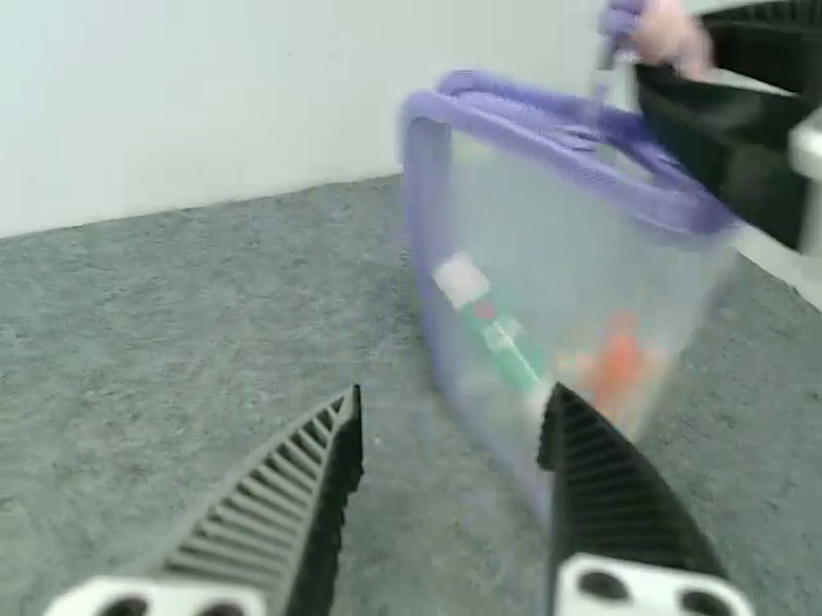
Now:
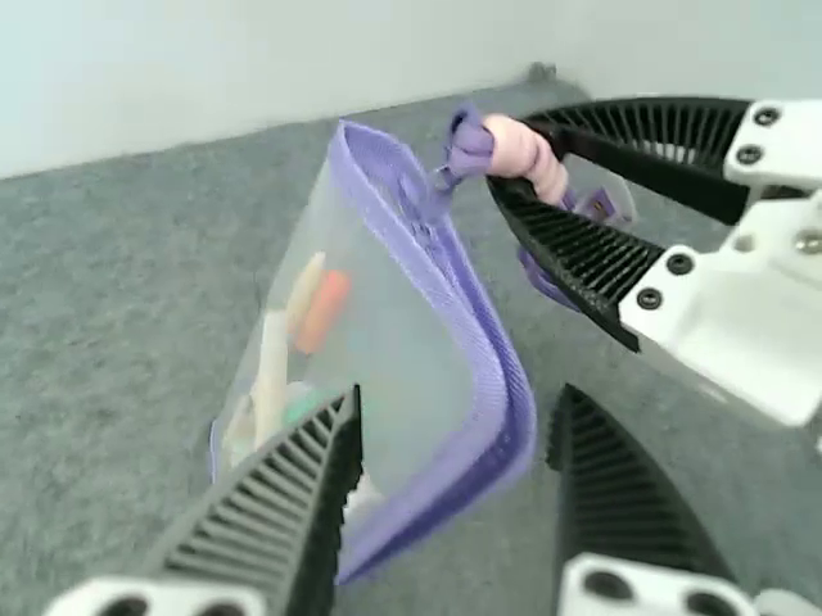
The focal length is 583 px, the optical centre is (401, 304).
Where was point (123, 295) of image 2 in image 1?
[162, 348]
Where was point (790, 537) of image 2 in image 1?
out of view
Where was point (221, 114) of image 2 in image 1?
[264, 174]
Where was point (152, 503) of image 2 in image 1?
hidden
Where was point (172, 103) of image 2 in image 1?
[219, 162]
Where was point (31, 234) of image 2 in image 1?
[77, 283]
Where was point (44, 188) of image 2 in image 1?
[92, 239]
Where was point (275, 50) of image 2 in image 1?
[319, 117]
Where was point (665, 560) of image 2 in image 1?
on the gripper
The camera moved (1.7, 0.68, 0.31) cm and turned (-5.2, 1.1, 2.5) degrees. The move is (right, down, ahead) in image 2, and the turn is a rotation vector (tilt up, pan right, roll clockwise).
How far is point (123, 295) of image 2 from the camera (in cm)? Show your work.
Same point in image 1: (162, 348)
Lens distortion: small
With the camera's turn undone = (162, 348) rotated by (5.2, -1.1, -2.5) degrees = (151, 306)
Shift in x = 151 − 123 = 28 px
Pixels from centre = 151 − 401 = -250 px
Depth = (focal length × move right − pixels from centre × move ahead) / shift = (583 × 1.7 − (-250) × 0.31) / 28 = (991.1 − (-77.5)) / 28 = 1068.6 / 28 = 38.2 cm
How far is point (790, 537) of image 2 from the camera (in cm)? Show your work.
Same point in image 1: out of view, so can't triangulate
Depth ≈ 37.1 cm
